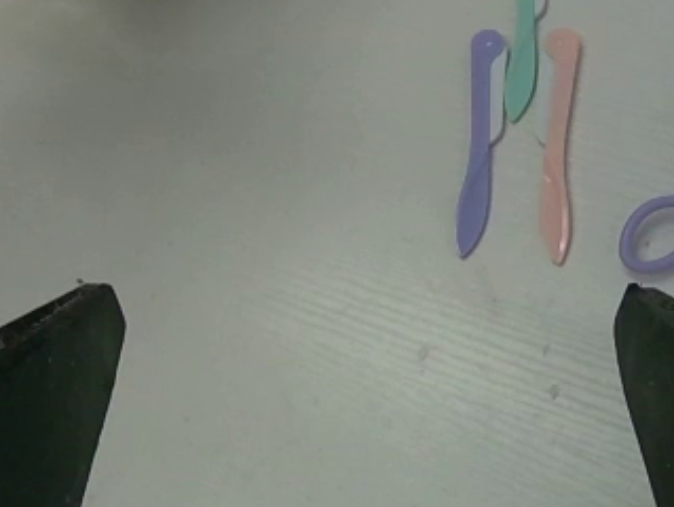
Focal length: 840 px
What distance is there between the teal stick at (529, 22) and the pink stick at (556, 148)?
6 cm.
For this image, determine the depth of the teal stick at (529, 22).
36 cm.
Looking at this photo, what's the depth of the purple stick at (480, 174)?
35 cm.
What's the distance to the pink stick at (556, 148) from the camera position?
34 cm.
